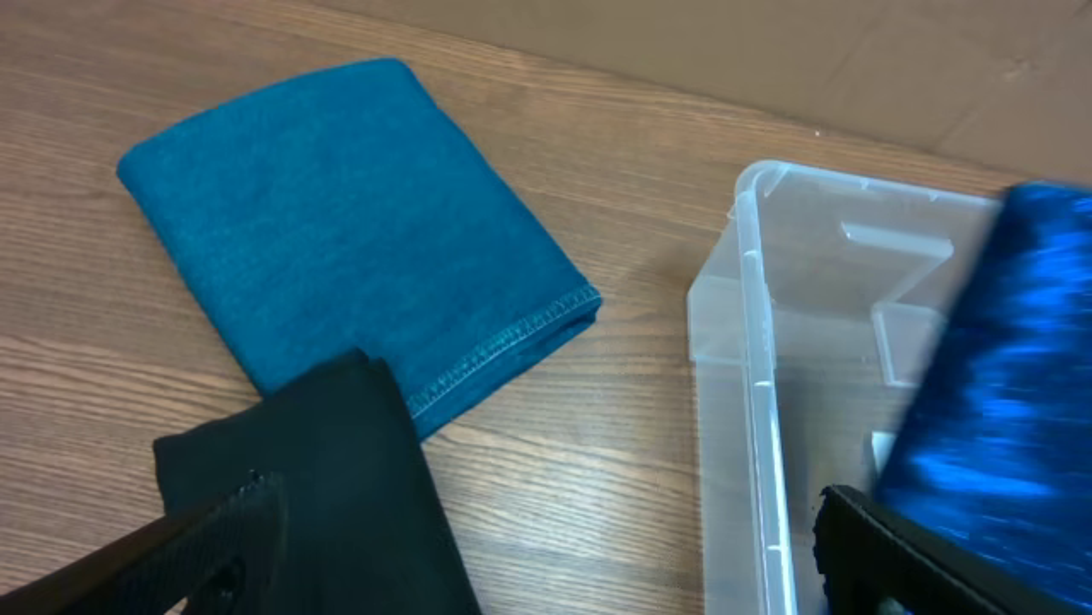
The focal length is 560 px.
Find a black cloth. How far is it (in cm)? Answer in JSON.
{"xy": [372, 562], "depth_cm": 28.8}
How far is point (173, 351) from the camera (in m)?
0.381
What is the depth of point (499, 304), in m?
0.371
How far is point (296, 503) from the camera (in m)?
0.289
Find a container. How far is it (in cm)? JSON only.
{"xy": [831, 275], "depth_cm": 43.8}
